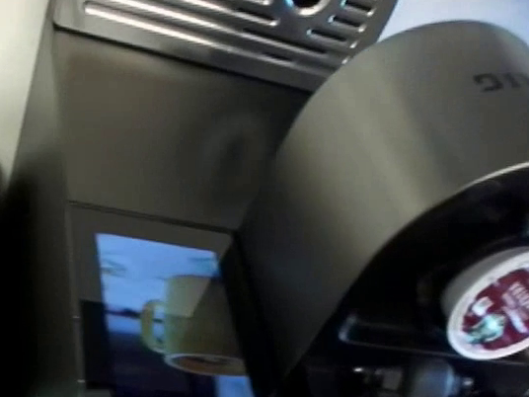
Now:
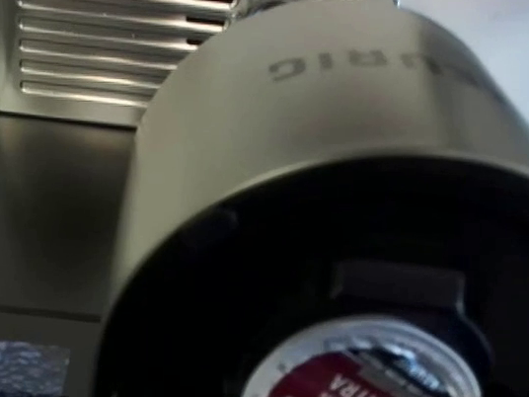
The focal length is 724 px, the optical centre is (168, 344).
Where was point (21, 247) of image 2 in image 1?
[138, 164]
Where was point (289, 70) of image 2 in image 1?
[491, 84]
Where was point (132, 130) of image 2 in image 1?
[169, 60]
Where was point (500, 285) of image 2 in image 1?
out of view
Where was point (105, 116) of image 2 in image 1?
[150, 44]
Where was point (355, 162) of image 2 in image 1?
out of view
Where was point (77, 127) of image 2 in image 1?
[126, 51]
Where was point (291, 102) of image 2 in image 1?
[507, 110]
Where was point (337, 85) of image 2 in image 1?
out of view
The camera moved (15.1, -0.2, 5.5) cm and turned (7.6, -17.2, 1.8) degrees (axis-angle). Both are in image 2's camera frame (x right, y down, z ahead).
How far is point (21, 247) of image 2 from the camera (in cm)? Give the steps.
In image 1: (138, 164)
Lens distortion: small
Without the rotation = (138, 164) rotated by (-7.6, 17.2, -1.8) degrees = (354, 257)
Parallax in x = 354 - 21 = 333 px
Pixels from centre = 354 - 168 = 186 px
Depth = (focal length * move right - pixels from centre * move ahead) / parallax = (724 * 15.1 - 186 * 5.5) / 333 = (10932.4 - 1023) / 333 = 9909.4 / 333 = 29.8 cm
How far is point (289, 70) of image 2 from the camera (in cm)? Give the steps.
In image 1: (491, 84)
Lens distortion: small
Without the rotation = (491, 84) rotated by (-7.6, 17.2, -1.8) degrees = (770, 132)
Parallax in x = 770 - 289 = 481 px
Pixels from centre = 770 - 168 = 602 px
Depth = (focal length * move right - pixels from centre * move ahead) / parallax = (724 * 15.1 - 602 * 5.5) / 481 = (10932.4 - 3311) / 481 = 7621.4 / 481 = 15.8 cm
